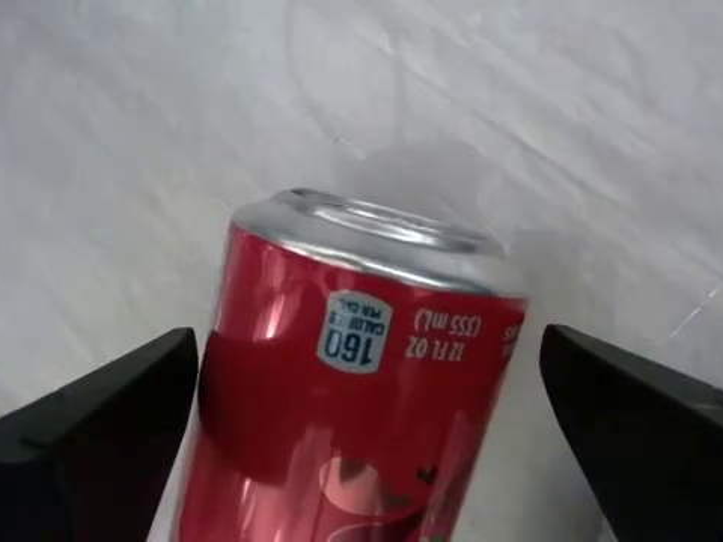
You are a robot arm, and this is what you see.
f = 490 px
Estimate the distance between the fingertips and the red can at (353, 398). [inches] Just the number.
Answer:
1.1
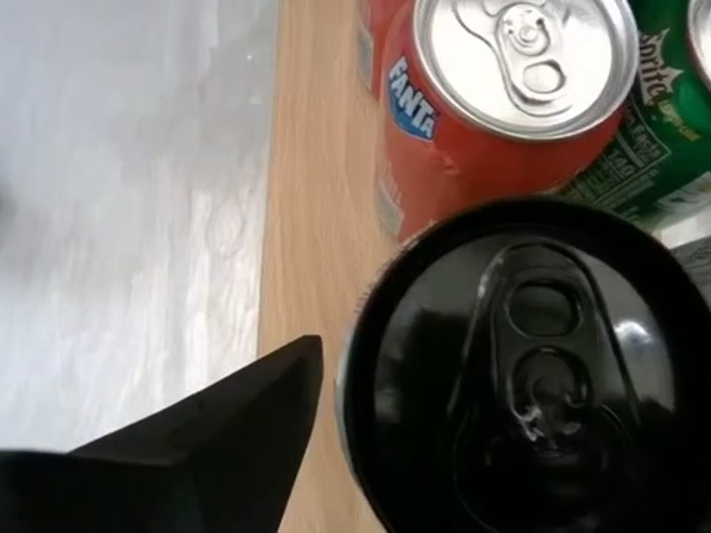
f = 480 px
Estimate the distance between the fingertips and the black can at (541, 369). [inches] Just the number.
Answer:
1.2
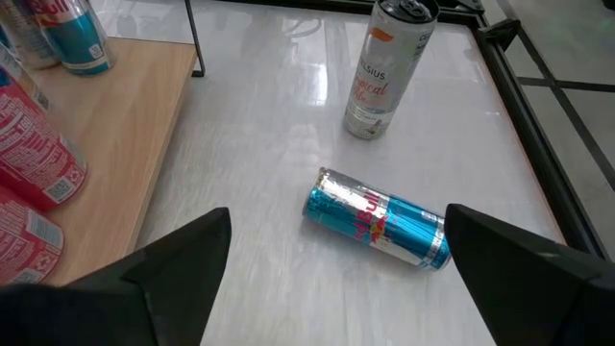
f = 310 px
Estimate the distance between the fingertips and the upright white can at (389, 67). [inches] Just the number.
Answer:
8.9
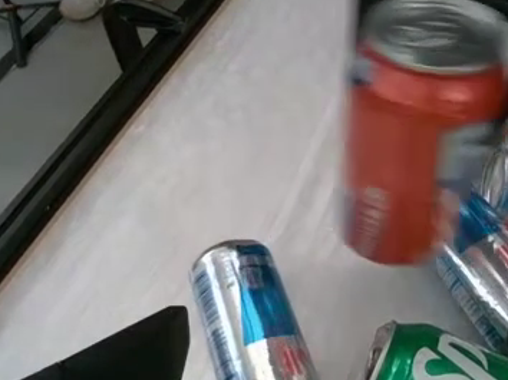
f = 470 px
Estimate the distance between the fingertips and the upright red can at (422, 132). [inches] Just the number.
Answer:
3.9
